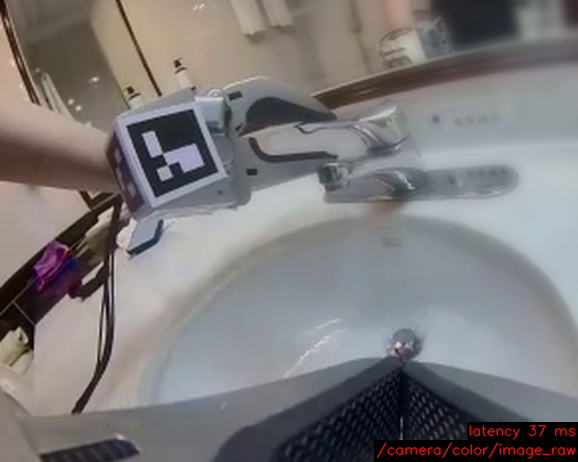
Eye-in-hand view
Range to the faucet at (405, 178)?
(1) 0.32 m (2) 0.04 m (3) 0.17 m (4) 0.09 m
1
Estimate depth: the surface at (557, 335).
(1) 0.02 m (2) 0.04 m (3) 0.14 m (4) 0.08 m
3
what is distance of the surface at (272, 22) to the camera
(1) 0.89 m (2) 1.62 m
2
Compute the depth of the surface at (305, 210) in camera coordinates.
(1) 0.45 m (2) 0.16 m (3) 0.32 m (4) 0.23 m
1
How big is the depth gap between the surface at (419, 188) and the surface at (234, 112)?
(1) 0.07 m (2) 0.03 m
1
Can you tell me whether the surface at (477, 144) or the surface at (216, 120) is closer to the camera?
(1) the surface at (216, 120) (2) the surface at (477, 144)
1
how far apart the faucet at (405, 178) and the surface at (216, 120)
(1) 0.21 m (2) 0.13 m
1
